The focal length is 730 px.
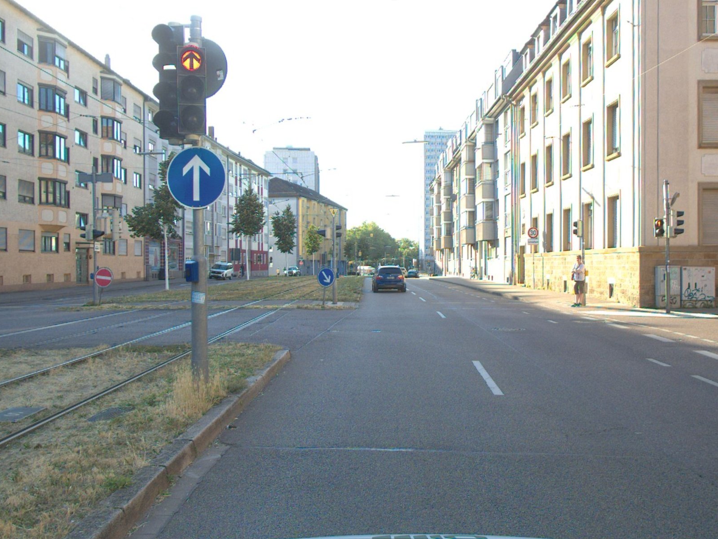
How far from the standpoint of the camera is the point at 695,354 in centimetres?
1229

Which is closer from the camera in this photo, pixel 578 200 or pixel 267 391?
pixel 267 391

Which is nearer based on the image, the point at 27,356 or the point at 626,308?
the point at 27,356

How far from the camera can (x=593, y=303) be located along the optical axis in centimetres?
2635

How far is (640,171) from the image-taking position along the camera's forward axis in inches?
980

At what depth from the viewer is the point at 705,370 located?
1048cm

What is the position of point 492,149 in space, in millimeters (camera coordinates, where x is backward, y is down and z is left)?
(-53281, -8485, -9928)

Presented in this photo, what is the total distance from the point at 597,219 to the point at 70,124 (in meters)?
36.5

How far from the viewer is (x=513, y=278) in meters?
45.9

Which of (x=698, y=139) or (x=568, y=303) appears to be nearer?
(x=698, y=139)

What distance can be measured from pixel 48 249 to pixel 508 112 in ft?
102

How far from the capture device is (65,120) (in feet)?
155

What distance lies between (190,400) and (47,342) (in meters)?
8.28

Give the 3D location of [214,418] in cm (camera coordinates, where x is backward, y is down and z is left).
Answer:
(-662, 128, 130)

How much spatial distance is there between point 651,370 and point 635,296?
619 inches

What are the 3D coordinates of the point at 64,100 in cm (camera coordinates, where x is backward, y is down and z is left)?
(-4747, -1035, 1891)

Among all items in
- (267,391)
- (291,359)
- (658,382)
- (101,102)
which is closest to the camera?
(267,391)

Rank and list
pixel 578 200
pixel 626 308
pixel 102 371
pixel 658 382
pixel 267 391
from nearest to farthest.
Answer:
1. pixel 267 391
2. pixel 658 382
3. pixel 102 371
4. pixel 626 308
5. pixel 578 200

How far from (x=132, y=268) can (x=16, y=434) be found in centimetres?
5756

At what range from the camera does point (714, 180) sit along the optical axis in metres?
24.7

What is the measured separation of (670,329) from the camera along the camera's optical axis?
54.0ft

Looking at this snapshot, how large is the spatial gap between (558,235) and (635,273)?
10.2 meters

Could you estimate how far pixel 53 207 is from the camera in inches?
1810
